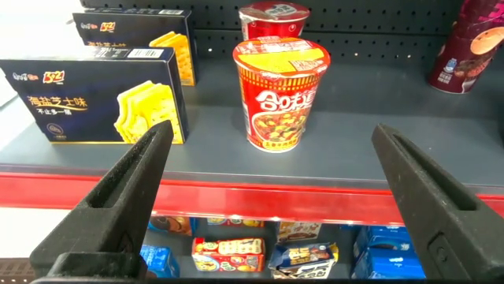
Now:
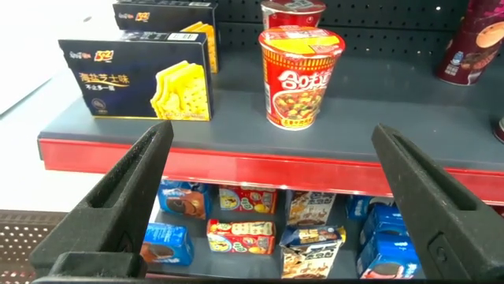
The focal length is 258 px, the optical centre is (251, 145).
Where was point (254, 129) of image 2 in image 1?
[233, 153]
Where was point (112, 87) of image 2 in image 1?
[68, 111]
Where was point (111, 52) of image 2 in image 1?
[62, 73]
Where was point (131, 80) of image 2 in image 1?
[89, 103]
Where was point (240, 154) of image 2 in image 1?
[219, 183]
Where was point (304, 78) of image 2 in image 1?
[285, 99]
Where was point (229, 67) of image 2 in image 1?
[208, 78]
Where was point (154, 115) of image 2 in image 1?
[121, 139]
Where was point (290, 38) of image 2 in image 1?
[269, 52]
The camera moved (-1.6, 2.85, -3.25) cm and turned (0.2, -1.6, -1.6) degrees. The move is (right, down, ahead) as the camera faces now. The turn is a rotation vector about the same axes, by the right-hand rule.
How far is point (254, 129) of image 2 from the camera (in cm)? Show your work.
Match in image 1: (233, 153)
Lens distortion: small
With the camera's turn undone = (233, 153) rotated by (-0.2, 1.6, 1.6) degrees = (240, 153)
Disparity in y = 153 - 129 = 24 px
Pixels from centre = 153 - 145 = 8 px
Depth = (focal length * move down - pixels from centre * move ahead) / disparity = (258 * 2.85 - 8 * (-3.25)) / 24 = (735.3 - (-26)) / 24 = 761.3 / 24 = 31.7 cm
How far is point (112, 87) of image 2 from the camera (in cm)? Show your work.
Match in image 1: (68, 111)
Lens distortion: small
With the camera's turn undone = (68, 111) rotated by (-0.2, 1.6, 1.6) degrees = (80, 108)
Disparity in x = 80 - 112 = -32 px
Pixels from centre = 80 - 251 = -171 px
Depth = (focal length * move right - pixels from centre * move ahead) / disparity = (258 * (-1.6) - (-171) * (-3.25)) / (-32) = (-412.8 - 555.75) / (-32) = -968.55 / (-32) = 30.3 cm
